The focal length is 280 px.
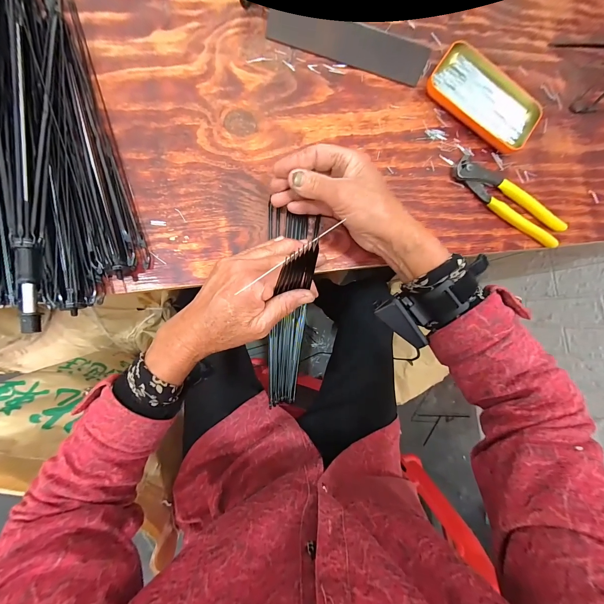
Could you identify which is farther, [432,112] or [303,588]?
[432,112]

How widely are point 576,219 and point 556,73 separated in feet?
0.698

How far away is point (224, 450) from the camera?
1.538 ft

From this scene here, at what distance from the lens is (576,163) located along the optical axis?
390 millimetres

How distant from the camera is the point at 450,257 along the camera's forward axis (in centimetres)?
26.2

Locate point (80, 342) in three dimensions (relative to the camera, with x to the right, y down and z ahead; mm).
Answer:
(-569, 103, 719)

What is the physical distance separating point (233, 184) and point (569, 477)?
1.285ft

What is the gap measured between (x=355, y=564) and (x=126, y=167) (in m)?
0.428

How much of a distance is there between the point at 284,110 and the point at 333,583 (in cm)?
45.3

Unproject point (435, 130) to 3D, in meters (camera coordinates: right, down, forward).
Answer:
(0.172, -0.221, 0.360)

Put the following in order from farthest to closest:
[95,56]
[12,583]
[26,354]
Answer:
[26,354]
[95,56]
[12,583]

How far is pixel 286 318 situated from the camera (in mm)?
316

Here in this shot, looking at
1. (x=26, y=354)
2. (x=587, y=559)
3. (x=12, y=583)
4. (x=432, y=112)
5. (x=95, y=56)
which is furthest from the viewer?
(x=26, y=354)

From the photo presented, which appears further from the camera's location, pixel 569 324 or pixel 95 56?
pixel 569 324

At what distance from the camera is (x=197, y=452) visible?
469mm

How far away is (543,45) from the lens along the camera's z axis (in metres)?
0.400

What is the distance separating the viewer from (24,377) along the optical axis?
1.639 ft

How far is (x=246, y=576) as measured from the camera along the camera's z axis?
23.1 cm

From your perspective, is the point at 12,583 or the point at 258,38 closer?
the point at 12,583

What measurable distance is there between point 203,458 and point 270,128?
498 millimetres

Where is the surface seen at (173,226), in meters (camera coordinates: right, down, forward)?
(-0.140, -0.082, 0.306)

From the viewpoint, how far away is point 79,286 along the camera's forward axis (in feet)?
0.880

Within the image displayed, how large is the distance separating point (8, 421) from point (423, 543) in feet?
1.906
